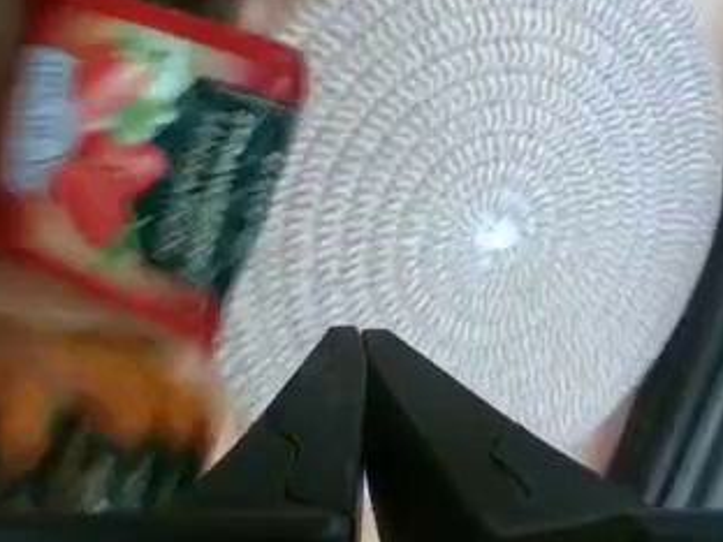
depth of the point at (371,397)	3.5 inches.
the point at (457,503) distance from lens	2.5 inches.
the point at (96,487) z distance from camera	5.9 inches.
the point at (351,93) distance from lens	8.3 inches.
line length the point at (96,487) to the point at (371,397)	3.4 inches.
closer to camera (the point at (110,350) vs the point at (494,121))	The point at (110,350).
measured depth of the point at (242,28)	5.9 inches.
